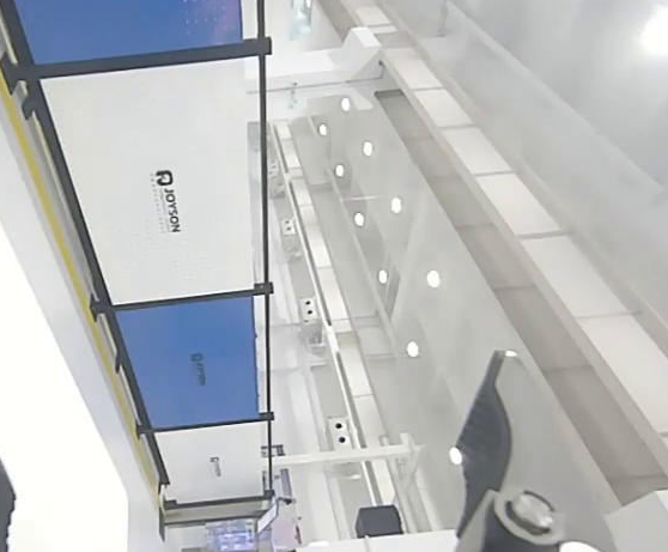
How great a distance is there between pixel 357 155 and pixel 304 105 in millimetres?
793

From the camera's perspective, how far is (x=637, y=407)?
364.7cm

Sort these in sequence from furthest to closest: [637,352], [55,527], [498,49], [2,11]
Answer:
1. [498,49]
2. [637,352]
3. [2,11]
4. [55,527]

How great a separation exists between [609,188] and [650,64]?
2.605 feet

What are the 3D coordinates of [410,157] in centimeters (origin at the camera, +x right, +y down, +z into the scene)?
(64.7, -117.5, 574.0)

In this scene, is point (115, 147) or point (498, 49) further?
point (498, 49)

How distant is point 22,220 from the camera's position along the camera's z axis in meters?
1.580

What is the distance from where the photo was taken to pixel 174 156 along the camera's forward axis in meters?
1.715

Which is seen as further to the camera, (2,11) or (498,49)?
(498,49)

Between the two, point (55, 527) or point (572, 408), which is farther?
point (572, 408)

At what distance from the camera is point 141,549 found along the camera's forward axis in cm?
258.4

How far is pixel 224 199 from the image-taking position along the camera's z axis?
1.861 metres

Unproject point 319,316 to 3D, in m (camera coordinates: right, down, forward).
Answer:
(-0.229, 0.425, 5.436)

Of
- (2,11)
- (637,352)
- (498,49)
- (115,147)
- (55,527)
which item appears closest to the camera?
(55,527)

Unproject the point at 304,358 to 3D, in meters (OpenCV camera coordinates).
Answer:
(-0.356, 0.818, 5.209)

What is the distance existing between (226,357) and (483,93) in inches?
149.91

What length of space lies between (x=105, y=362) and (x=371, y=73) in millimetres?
4607

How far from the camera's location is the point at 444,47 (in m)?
5.516

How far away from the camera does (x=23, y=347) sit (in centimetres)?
47.5

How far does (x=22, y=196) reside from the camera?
1601 millimetres

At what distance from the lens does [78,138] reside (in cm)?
161.0

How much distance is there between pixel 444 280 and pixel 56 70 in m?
4.222

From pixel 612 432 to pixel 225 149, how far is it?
131.64 inches
